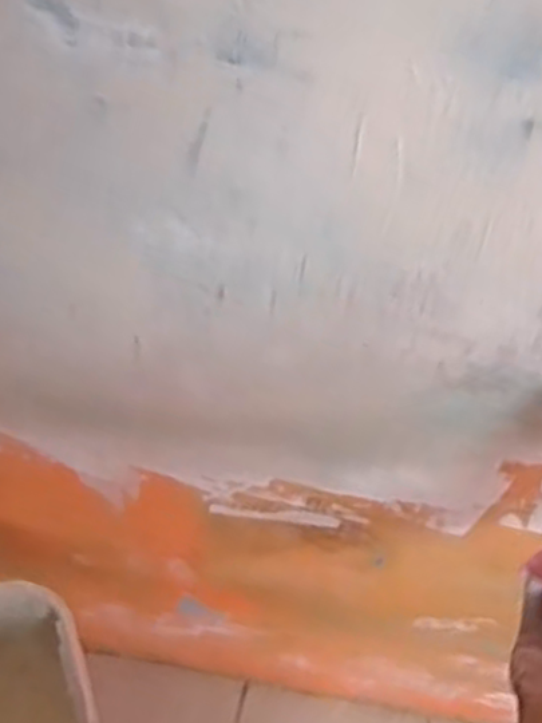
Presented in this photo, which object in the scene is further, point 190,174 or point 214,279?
point 214,279

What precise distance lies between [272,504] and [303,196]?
0.39 metres

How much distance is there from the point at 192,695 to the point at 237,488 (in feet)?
2.29

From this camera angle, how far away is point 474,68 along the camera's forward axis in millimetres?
413

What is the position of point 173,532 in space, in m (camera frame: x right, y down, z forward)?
(-0.102, 0.179, 0.938)

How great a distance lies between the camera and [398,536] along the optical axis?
82.7 cm

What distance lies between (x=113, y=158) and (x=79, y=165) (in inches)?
0.87

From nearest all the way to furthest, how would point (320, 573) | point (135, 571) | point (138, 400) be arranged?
point (138, 400) → point (320, 573) → point (135, 571)

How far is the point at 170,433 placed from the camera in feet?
2.43

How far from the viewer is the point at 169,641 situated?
1257mm

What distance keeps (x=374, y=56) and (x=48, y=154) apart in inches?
7.55

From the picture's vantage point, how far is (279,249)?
536mm

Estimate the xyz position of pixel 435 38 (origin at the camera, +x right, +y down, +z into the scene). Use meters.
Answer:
(0.071, -0.137, 0.407)

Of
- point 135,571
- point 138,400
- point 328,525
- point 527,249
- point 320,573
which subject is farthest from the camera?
point 135,571

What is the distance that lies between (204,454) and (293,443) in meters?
0.08

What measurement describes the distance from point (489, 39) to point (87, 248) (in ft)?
0.90

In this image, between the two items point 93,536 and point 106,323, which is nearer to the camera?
point 106,323

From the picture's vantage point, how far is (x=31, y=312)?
0.64 meters

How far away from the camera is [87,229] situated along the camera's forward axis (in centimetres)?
55.7

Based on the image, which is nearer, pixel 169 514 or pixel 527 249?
pixel 527 249

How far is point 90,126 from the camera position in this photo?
1.617 feet

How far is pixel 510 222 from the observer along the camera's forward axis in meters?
0.48

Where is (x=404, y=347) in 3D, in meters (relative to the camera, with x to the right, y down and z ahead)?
(0.087, -0.008, 0.589)
